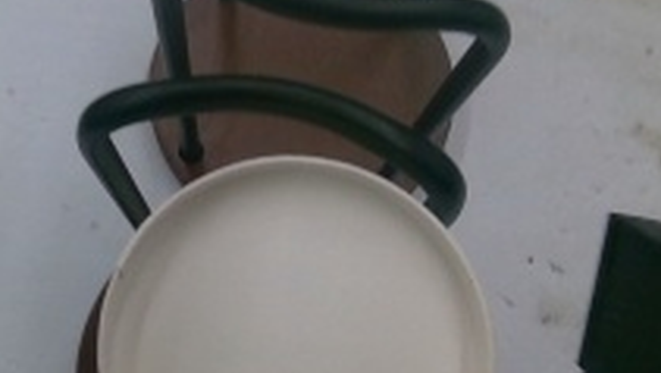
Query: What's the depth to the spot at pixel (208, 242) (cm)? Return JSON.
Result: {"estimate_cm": 10}
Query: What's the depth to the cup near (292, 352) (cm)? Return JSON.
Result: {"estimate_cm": 10}
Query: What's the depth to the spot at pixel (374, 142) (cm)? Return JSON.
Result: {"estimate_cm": 11}
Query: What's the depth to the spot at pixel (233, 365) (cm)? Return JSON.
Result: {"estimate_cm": 10}
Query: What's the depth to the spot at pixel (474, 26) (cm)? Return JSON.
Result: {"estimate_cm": 12}
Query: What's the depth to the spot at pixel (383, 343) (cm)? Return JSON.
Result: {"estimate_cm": 10}
